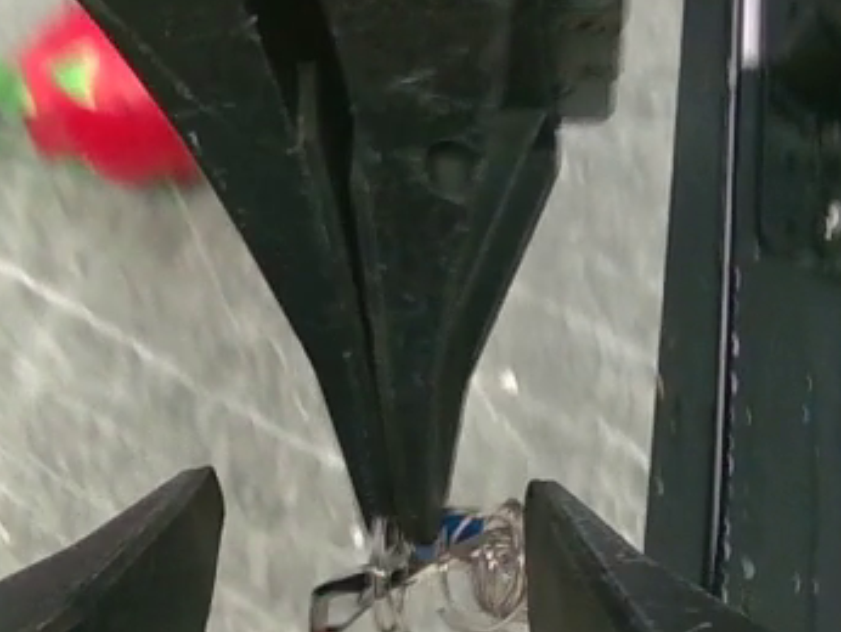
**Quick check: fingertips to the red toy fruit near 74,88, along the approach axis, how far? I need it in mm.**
Still 295 mm.

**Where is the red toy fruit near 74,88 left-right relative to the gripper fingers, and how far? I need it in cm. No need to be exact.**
About 15 cm left.

